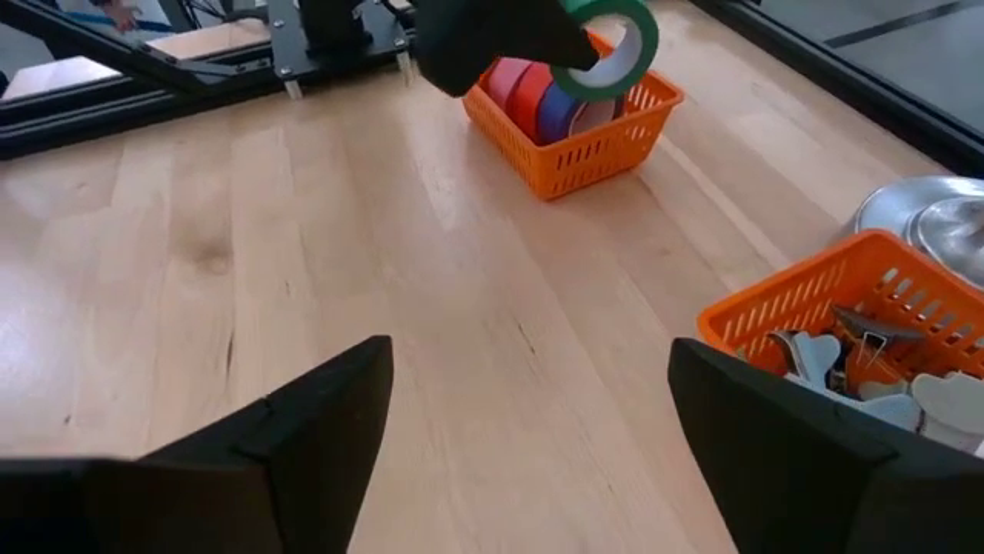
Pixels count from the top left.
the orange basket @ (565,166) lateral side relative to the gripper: right
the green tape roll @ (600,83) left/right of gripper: right
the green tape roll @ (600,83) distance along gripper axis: 22 cm
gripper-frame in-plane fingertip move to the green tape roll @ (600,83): right 5 cm; up 6 cm
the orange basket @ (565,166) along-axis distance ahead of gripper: 23 cm
